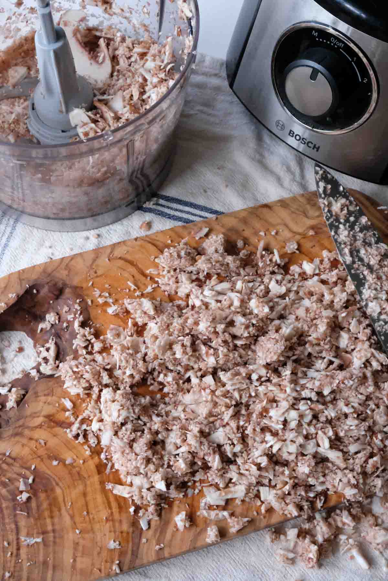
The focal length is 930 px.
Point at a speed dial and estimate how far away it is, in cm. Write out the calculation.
Location: (323, 79)
Edge pixels: (283, 35), (363, 122)
Size in pixels = sqrt((363 - 283)**2 + (122 - 35)**2) = 118 px
Real size ~ 7.8 cm
Depth = focal length * real size / size in pixels = 930 * 7.8 / 118 = 61.5 cm
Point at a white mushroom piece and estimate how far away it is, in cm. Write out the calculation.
Location: (82, 53)
Edge pixels: (65, 11), (103, 83)
Size in pixels = sqrt((103 - 65)**2 + (83 - 11)**2) = 81 px
Real size ~ 6.0 cm
Depth = focal length * real size / size in pixels = 930 * 6.0 / 81 = 68.9 cm
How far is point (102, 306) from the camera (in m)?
0.627
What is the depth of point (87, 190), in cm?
64.1
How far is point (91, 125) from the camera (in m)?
0.643
